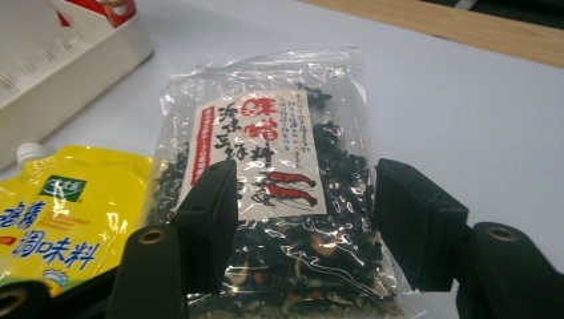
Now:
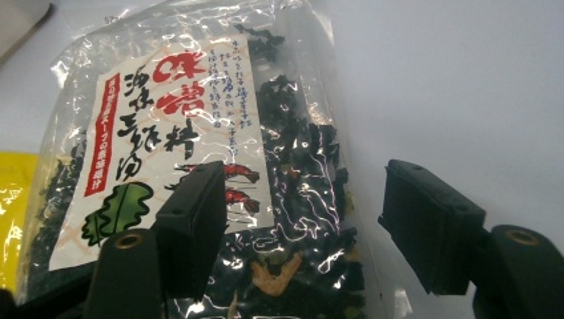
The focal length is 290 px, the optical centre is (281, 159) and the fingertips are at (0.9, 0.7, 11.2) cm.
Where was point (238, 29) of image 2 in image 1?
[298, 86]
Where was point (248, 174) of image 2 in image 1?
[308, 181]
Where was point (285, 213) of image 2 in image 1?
[333, 207]
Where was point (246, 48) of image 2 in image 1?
[306, 100]
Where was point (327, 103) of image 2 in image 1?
[362, 141]
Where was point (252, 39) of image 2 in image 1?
[308, 94]
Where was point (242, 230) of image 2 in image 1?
[306, 214]
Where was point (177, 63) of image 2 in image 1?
[258, 104]
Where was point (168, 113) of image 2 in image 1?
[252, 137]
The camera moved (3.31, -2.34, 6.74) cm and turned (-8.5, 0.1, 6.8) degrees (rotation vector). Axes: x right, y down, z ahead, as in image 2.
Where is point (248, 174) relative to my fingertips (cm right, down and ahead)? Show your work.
Same point in image 1: (308, 181)
Lens distortion: small
Without the rotation = (308, 181) rotated by (8.5, -0.1, -6.8) degrees = (307, 135)
Parallax in x = 307 - 248 = 59 px
Pixels from centre = 307 - 281 = 26 px
Depth = (focal length * move right - pixels from centre * move ahead) / parallax = (290 * 3.31 - 26 * 6.74) / 59 = (959.9 - 175.24) / 59 = 784.66 / 59 = 13.3 cm
Right of the camera = (x - centre x) * depth / focal length = (248 - 281) * 13.3 / 290 = -1.5 cm
Down from the camera = (y - centre y) * depth / focal length = (174 - 159) * 13.3 / 290 = 0.7 cm
Offset = (right, down, depth) - fingertips = (-1.5, 0.7, 13.3) - (0.9, 0.7, 11.2) = (-2.4, 0.0, 2.1) cm
Between the fingers? no
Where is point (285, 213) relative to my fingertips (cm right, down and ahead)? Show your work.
Same point in image 1: (333, 207)
Lens distortion: small
Without the rotation = (333, 207) rotated by (8.5, -0.1, -6.8) degrees = (335, 157)
Parallax in y = 157 - 213 = -56 px
Pixels from centre = 157 - 159 = -2 px
Depth = (focal length * move down - pixels from centre * move ahead) / parallax = (290 * (-2.34) - (-2) * 6.74) / (-56) = (-678.6 - (-13.48)) / (-56) = -665.12 / (-56) = 11.9 cm
Right of the camera = (x - centre x) * depth / focal length = (285 - 281) * 11.9 / 290 = 0.2 cm
Down from the camera = (y - centre y) * depth / focal length = (213 - 159) * 11.9 / 290 = 2.2 cm
Offset = (right, down, depth) - fingertips = (0.2, 2.2, 11.9) - (0.9, 0.7, 11.2) = (-0.7, 1.5, 0.7) cm
Between the fingers? maybe
